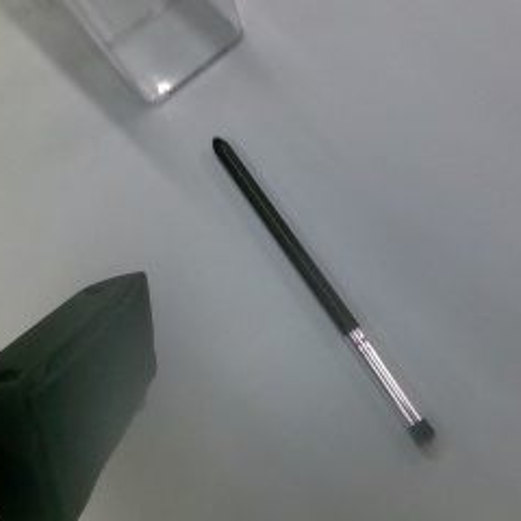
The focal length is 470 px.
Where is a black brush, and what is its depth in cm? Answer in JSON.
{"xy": [320, 289], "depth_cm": 18.8}
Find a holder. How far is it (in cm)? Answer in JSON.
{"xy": [159, 44], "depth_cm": 21.9}
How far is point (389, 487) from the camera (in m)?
0.172
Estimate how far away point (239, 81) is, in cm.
21.6
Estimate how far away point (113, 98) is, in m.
0.217
